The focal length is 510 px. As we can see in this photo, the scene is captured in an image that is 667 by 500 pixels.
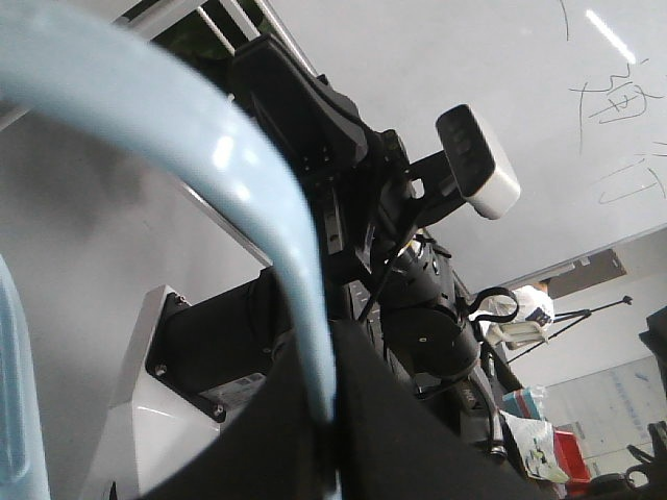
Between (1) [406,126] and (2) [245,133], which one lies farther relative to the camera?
(1) [406,126]

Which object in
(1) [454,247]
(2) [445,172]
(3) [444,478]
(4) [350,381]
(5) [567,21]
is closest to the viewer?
(3) [444,478]

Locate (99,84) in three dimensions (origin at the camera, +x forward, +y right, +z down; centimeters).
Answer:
(5.7, -2.4, -1.6)

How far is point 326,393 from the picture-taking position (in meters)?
0.09

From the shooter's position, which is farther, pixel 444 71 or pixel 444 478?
pixel 444 71

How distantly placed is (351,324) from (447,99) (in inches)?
38.60

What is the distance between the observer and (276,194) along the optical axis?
7.5cm

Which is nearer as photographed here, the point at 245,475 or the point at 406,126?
the point at 245,475

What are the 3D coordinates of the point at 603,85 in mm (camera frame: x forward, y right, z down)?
(1017, 562, -282)

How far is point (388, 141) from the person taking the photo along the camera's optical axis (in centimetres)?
30.7

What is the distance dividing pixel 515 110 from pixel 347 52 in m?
0.37

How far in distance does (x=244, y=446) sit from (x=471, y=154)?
0.23m

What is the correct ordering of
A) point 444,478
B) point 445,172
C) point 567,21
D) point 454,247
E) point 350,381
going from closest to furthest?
point 444,478
point 350,381
point 445,172
point 567,21
point 454,247

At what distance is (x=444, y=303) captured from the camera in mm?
374

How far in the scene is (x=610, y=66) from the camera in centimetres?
98.5

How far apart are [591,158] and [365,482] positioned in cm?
124.9

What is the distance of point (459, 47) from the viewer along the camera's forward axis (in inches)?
37.23

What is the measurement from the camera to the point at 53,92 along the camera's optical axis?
0.06 metres

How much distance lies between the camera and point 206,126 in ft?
0.21

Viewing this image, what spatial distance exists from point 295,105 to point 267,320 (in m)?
0.17

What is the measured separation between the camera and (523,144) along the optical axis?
1107 mm

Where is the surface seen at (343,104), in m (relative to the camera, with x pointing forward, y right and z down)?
(0.295, 0.015, -0.071)

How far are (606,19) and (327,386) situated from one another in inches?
41.65
